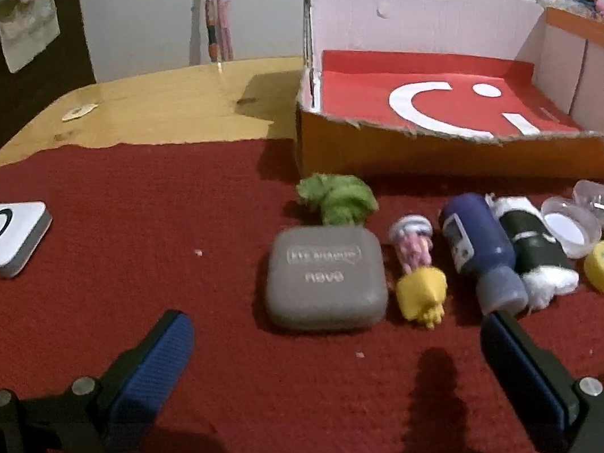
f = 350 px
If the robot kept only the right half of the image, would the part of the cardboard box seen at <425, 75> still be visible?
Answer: yes
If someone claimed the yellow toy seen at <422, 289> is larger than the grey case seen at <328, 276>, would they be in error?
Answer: yes
